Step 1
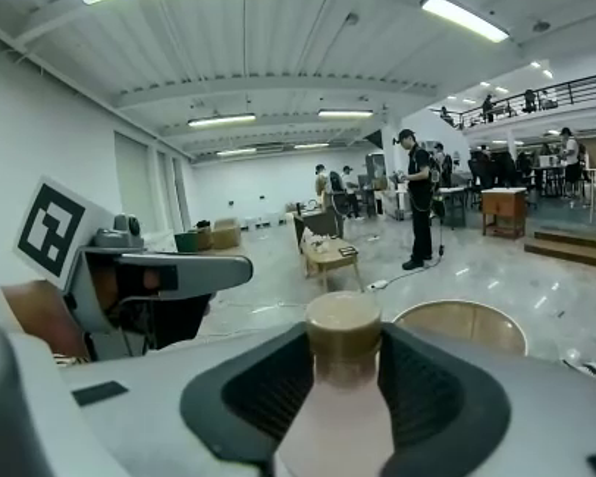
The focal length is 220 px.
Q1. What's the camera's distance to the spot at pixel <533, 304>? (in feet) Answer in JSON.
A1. {"answer_ft": 3.7}

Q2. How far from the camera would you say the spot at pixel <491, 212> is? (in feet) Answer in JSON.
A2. {"answer_ft": 8.3}

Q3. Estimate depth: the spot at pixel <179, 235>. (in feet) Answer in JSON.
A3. {"answer_ft": 13.7}

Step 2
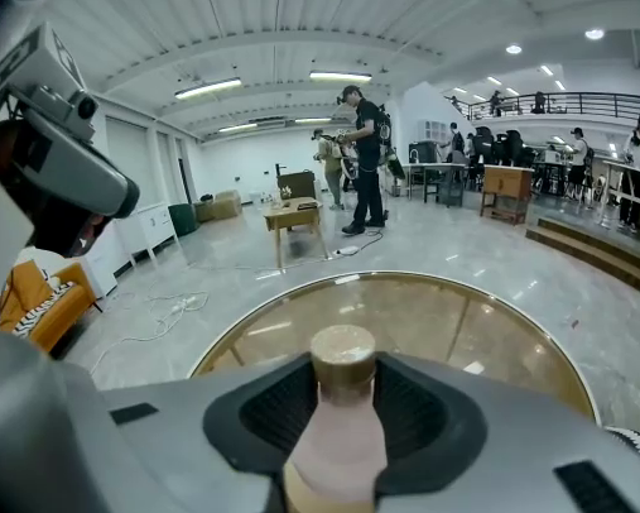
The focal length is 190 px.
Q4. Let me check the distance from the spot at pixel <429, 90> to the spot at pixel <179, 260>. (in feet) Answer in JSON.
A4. {"answer_ft": 20.6}

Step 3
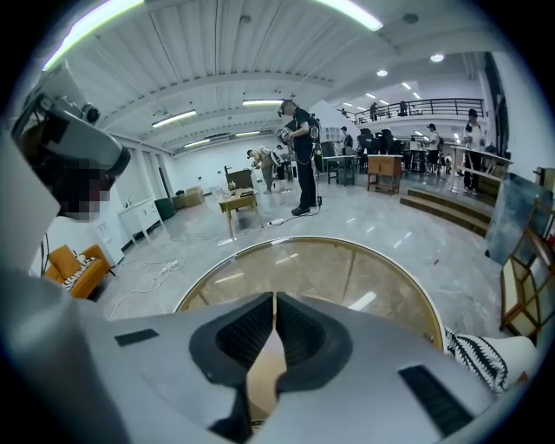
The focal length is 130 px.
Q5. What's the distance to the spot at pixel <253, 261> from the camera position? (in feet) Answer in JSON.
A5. {"answer_ft": 1.5}

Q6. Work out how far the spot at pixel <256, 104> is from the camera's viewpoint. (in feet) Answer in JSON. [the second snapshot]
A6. {"answer_ft": 13.4}

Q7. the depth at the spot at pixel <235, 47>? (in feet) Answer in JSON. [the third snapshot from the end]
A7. {"answer_ft": 6.6}

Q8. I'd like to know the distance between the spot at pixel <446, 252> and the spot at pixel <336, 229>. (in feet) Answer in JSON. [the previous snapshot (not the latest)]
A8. {"answer_ft": 4.4}

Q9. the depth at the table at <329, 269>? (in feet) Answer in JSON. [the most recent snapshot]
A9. {"answer_ft": 1.3}

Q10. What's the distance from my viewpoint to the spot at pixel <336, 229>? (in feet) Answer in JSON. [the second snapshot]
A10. {"answer_ft": 7.8}

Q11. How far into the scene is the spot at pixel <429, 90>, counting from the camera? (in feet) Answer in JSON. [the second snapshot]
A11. {"answer_ft": 11.2}

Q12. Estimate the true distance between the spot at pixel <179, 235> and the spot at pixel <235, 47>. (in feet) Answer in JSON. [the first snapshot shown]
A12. {"answer_ft": 10.8}

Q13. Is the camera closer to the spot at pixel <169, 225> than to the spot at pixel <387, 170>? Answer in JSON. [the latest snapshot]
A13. {"answer": false}

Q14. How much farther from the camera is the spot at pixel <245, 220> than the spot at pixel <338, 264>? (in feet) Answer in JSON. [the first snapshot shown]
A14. {"answer_ft": 12.1}

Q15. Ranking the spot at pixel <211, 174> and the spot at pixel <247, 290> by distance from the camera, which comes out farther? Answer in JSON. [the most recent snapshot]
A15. {"answer": "spot at pixel <211, 174>"}

